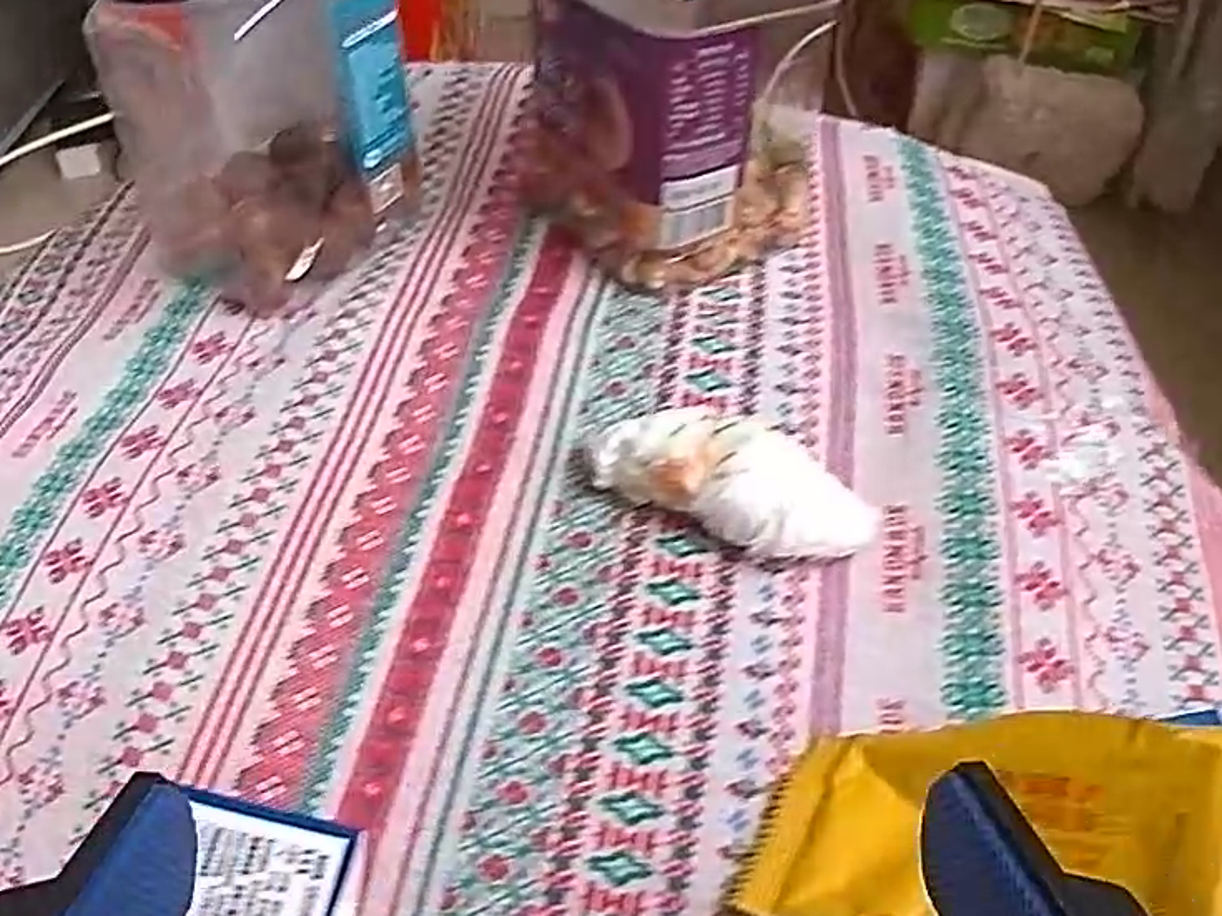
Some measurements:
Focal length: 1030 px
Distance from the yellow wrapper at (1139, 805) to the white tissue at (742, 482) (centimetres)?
They're about 15 centimetres apart.

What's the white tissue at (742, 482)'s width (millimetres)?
37 millimetres wide.

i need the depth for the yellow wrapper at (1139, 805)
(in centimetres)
Depth: 21 centimetres.

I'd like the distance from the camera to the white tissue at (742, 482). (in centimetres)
Maybe 31 centimetres.

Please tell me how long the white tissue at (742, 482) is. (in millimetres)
close to 88 millimetres

